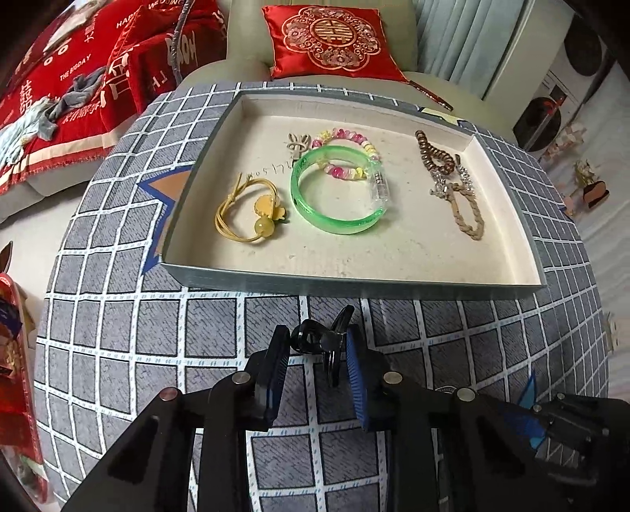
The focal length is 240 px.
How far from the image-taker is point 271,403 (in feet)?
0.24

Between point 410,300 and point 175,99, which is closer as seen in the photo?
point 410,300

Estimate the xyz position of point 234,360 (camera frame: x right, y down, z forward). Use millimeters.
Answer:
(-49, 54, 130)

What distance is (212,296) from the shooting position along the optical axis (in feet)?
0.48

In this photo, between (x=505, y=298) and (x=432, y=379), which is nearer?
(x=432, y=379)

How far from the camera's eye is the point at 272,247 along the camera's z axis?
16.1 centimetres

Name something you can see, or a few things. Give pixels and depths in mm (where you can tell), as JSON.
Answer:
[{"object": "brown coil tie", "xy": [433, 154]}, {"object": "green bangle", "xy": [339, 189]}, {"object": "grey grid-pattern cloth", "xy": [158, 335], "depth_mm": 129}, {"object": "yellow hair tie", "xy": [248, 213]}, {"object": "pink-and-yellow bead bracelet", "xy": [347, 135]}, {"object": "red cushion", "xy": [331, 39]}]

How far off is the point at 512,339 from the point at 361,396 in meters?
0.17

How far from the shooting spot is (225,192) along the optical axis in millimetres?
176

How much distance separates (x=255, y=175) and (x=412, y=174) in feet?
0.48

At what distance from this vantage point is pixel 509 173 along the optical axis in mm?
269

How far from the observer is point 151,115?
0.748ft

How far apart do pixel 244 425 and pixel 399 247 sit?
0.501ft

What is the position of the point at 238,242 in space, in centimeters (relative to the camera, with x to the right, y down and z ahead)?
(-5.4, -1.9, 15.9)

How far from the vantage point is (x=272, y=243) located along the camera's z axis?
0.16m

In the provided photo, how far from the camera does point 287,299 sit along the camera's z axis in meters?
0.15

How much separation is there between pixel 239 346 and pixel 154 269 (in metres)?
0.09
